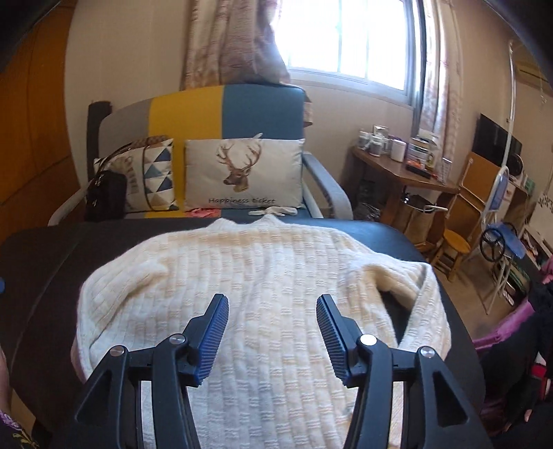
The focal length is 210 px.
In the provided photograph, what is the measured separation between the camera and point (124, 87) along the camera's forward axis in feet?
2.61

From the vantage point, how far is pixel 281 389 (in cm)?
19.5

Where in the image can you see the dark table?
(41, 276)

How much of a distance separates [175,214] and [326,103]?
102.3 centimetres

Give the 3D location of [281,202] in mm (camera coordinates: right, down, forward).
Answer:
(38, -152, 870)

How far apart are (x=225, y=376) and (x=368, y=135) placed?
49.34 inches

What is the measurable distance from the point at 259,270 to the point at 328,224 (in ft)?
0.74

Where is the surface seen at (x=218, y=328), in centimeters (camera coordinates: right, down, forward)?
(-2.7, 4.5, 9.7)

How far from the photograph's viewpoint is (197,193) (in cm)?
83.5

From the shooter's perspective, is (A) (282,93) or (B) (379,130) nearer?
(A) (282,93)

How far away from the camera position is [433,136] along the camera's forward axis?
0.85 metres

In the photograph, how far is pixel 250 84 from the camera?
0.80 m

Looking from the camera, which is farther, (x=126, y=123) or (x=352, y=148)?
(x=352, y=148)

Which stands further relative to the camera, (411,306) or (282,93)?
(282,93)

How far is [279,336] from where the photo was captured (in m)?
0.25

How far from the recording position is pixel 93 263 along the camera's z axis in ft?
1.10

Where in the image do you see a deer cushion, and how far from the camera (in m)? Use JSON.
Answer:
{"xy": [241, 172], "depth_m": 0.807}

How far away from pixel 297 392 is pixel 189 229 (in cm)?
38.4

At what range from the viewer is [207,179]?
2.659 feet
